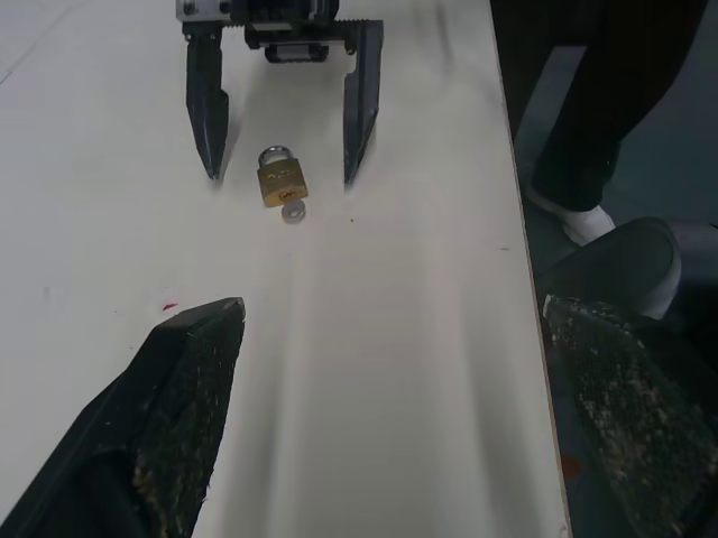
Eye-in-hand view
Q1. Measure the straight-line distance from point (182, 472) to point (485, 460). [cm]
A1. 12.8cm

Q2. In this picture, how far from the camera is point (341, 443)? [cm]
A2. 17.0cm

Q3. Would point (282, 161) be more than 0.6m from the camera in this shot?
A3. no

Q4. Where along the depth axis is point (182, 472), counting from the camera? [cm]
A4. 6.7cm

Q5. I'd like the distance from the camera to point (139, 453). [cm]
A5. 5.7cm

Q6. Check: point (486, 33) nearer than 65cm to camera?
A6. yes

